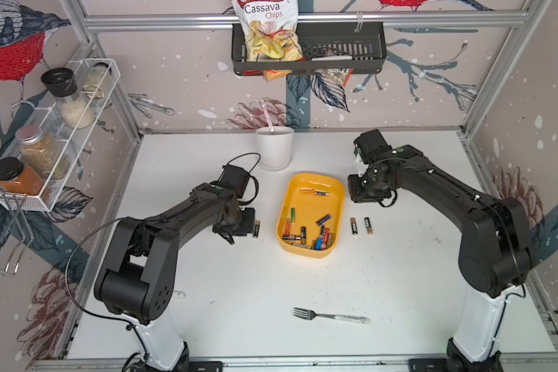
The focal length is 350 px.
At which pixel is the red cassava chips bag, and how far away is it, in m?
(267, 19), 0.860 m
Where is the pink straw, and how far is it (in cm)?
(264, 107), 109.4 cm
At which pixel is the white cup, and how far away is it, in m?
(273, 145), 1.041 m
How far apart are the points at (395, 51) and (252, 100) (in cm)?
49.0
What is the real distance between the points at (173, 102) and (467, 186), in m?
0.964
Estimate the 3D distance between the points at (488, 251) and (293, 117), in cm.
84.4
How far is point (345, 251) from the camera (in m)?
0.941
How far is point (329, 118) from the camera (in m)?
1.255
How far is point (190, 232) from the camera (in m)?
0.579
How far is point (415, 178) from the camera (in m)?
0.637
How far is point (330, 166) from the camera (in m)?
1.140
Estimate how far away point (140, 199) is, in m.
1.076
